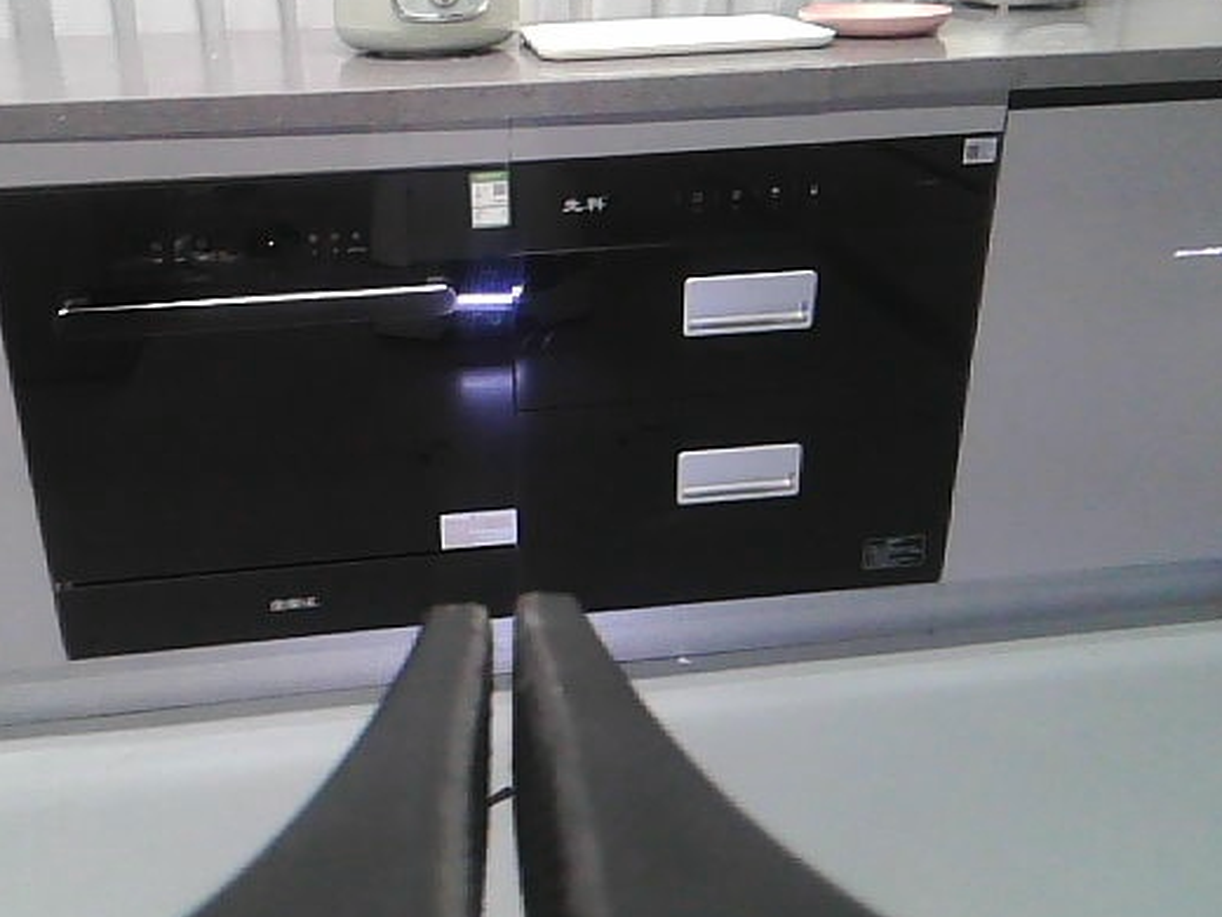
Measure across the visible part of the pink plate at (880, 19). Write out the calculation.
Actual span ≈ 17.8 cm
Edges: (802, 19), (945, 19)
Apparent span = 945 - 802 = 143 px
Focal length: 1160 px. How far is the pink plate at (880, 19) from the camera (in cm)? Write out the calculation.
Depth = focal length * actual span / apparent span = 1160 * 17.8 / 143 = 144.4 cm
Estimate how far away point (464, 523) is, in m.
1.488
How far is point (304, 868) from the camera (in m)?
0.071
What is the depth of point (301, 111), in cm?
126.1
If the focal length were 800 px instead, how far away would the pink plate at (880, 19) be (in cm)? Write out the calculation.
Depth = focal length * actual span / apparent span = 800 * 17.8 / 143 = 99.6 cm
